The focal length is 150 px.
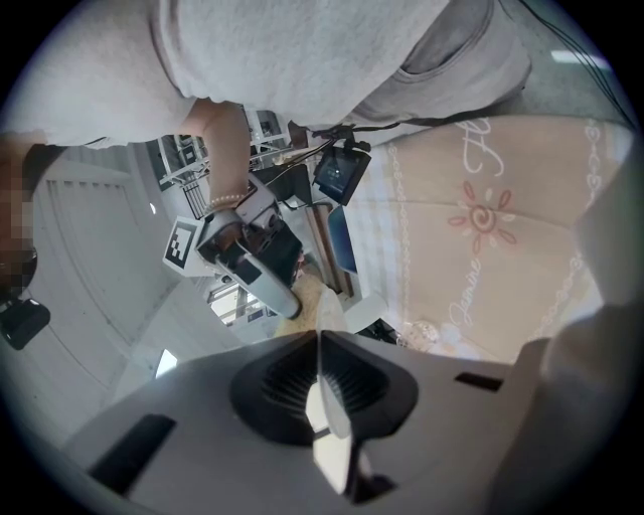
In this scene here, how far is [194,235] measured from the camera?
0.14 metres

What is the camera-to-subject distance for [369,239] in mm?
471

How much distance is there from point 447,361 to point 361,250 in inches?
20.11

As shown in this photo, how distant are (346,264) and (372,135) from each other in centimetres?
55.7

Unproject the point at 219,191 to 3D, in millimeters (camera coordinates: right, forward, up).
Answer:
(-106, 138, 70)

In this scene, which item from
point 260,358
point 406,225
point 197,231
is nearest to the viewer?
point 260,358

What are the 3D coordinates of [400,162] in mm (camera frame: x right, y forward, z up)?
(164, 258, 192)

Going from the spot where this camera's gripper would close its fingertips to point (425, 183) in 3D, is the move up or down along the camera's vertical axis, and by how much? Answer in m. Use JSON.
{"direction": "up", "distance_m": 0.190}

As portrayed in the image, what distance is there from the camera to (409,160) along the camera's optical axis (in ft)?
0.79

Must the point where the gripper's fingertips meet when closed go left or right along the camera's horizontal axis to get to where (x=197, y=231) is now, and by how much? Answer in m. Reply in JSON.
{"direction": "left", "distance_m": 0.143}

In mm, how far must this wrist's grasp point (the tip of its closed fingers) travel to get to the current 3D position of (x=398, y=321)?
488

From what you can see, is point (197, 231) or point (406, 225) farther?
point (406, 225)

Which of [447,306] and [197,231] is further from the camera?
[447,306]

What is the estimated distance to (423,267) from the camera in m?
0.32

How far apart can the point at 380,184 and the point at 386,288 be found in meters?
0.33

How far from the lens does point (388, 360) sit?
52mm

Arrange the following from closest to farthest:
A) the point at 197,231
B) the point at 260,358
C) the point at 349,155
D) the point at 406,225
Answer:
the point at 260,358, the point at 197,231, the point at 349,155, the point at 406,225

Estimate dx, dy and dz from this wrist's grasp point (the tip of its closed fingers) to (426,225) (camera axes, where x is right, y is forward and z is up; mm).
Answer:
(209, 160, 117)

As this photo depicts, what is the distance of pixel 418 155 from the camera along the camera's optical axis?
0.719ft

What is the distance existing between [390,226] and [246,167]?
34.2 cm

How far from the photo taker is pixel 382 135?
0.25m

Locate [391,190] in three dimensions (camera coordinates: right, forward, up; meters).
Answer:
(0.164, 0.312, 0.151)

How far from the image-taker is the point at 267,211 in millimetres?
177

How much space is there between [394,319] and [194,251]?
59.5cm

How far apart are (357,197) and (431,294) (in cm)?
33.4

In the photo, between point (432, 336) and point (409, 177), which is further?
point (432, 336)

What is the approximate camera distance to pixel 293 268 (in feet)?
0.66
